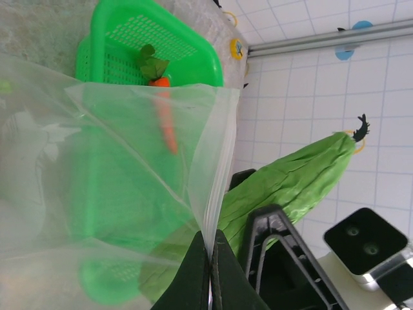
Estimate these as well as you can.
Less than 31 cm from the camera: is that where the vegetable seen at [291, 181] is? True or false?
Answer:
True.
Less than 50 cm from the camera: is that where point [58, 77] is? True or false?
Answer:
True.
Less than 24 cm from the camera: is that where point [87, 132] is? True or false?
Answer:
False.
